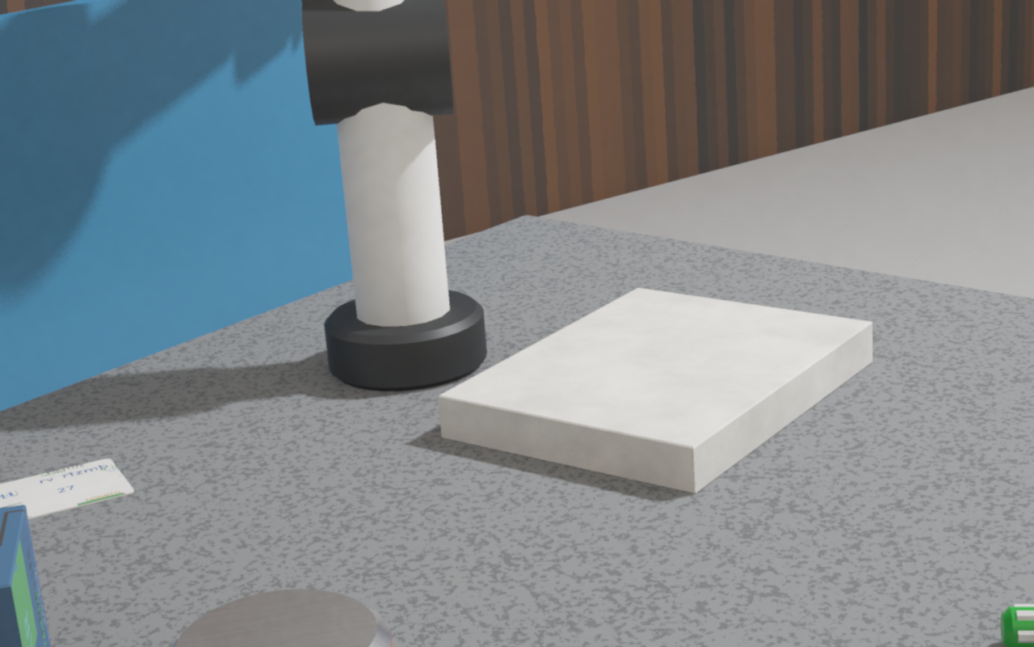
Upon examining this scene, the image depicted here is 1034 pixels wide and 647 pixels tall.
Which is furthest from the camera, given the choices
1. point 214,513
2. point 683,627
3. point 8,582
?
point 214,513

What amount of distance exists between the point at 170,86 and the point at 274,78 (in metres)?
0.096

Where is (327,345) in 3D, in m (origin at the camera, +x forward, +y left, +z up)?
(1.045, 0.114, -0.013)

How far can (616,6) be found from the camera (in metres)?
4.044

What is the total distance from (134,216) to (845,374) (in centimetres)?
52.5

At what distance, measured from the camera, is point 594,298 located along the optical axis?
1162 mm

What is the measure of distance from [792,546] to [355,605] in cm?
33.4

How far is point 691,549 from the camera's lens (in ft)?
2.633

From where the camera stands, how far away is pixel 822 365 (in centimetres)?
95.8

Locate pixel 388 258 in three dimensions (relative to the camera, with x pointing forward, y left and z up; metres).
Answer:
(1.014, 0.075, 0.038)

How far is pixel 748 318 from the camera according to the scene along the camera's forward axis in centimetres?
102.5

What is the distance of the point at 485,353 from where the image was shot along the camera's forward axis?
1054 mm

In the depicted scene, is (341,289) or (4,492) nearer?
(4,492)

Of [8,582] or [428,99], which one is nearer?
[8,582]

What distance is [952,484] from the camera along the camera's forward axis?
84.8 centimetres

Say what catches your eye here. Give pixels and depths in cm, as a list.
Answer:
- box (658,386): 93.0 cm

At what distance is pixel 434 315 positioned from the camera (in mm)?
1034

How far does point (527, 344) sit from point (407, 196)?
0.138m
